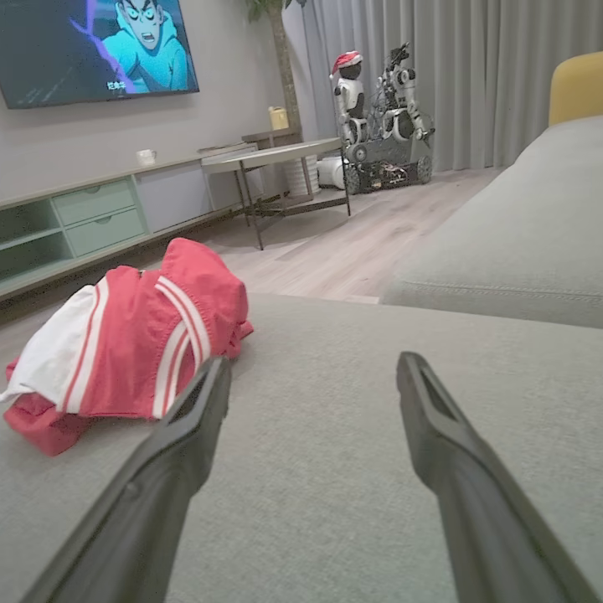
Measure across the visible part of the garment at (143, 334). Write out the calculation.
Physical size ≈ 21.3 cm
Edges: (21, 433), (226, 268)
Size in the image = sqrt((226 - 21)^2 + (433 - 268)^2) = 263 px
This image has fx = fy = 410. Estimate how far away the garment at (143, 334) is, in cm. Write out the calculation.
Depth = focal length * physical size / size in the image = 410 * 21.3 / 263 = 33.2 cm
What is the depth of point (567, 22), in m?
2.680
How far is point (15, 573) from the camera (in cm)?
23.4
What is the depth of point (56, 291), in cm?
219.7
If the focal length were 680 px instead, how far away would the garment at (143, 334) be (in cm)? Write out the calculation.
Depth = focal length * physical size / size in the image = 680 * 21.3 / 263 = 55.1 cm
